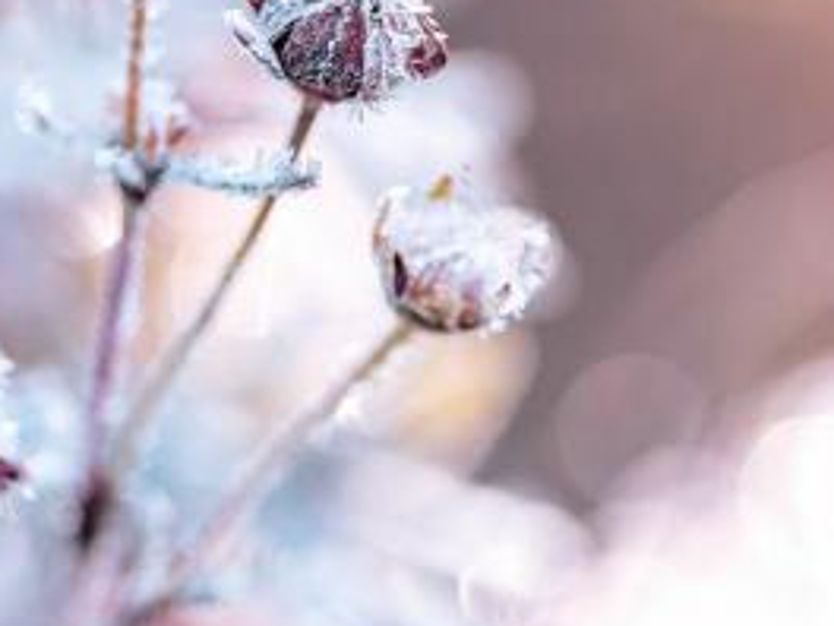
Prompt: The frost-covered twig at pixel (210, 301) — real length?
A: 0.9 centimetres
B: 2.0 centimetres
C: 0.2 centimetres
D: 0.4 centimetres
Response: B

Prompt: Tell me how far into the scene the frost-covered twig at pixel (210, 301) sits, measured from the camera.
A: 30.1 centimetres
B: 15.9 centimetres
C: 56.9 centimetres
Response: B

Prompt: Tell me the distance between the camera and the plant stem at pixel (131, 140).
A: 15.7 centimetres
B: 29.3 centimetres
C: 54.5 centimetres
Response: A

